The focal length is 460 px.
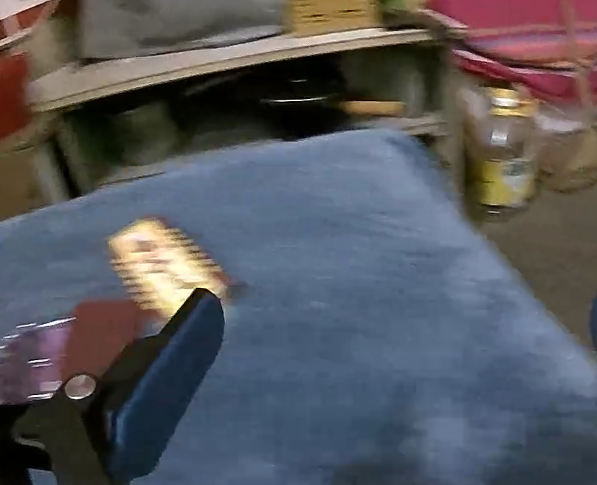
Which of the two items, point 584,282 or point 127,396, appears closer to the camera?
point 127,396

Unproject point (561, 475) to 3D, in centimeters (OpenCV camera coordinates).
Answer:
(11.4, 11.7, 17.0)

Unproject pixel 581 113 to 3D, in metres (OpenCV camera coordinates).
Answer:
(0.877, -0.390, 1.186)

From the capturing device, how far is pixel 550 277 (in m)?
0.92

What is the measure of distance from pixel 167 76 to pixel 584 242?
1.00 m

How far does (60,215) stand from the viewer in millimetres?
429

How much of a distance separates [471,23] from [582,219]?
2.041 ft

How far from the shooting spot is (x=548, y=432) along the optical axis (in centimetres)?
18.9

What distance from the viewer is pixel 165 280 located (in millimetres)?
319

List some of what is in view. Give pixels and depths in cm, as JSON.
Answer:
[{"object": "tabletop", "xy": [374, 359], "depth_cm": 25.5}]

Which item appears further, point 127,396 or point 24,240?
point 24,240

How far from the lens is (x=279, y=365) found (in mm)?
267

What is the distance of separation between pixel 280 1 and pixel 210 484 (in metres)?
0.75

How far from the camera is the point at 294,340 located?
0.919 feet

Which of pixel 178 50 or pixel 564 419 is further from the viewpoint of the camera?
pixel 178 50

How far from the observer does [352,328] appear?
0.28 m

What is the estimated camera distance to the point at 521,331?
242mm

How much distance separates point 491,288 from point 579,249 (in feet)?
2.86
